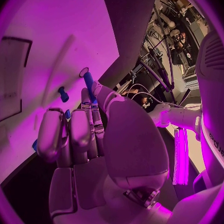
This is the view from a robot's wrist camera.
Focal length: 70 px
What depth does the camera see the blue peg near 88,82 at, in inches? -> 5.0 in
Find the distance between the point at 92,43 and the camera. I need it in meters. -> 0.090 m
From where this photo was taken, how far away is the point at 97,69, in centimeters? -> 16.8 cm
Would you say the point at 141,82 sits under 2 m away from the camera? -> Yep
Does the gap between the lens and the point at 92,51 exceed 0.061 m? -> Yep
